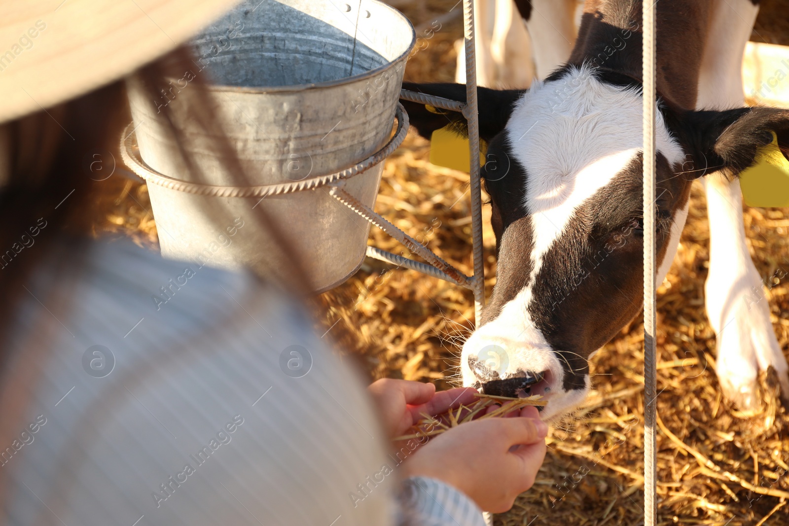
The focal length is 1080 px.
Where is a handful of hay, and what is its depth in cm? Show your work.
Location: (468, 415)
Opposite edges: (392, 438), (539, 396)
Span in pixels = sqrt((539 - 392)^2 + (438 - 396)^2) = 153 px
True span: about 11.4 cm
Distance from the camera = focal length * true span / span in pixels = 1080 * 11.4 / 153 = 80.5 cm
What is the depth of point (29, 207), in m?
0.477
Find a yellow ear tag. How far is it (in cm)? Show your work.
Location: (453, 150)
Opposite edges: (430, 141), (484, 161)
Span in pixels = sqrt((484 - 430)^2 + (161 - 141)^2) = 58 px
True span: about 5.9 cm
Distance from the camera = focal length * true span / span in pixels = 1080 * 5.9 / 58 = 109.9 cm
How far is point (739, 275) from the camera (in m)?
1.259
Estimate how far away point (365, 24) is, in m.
0.889
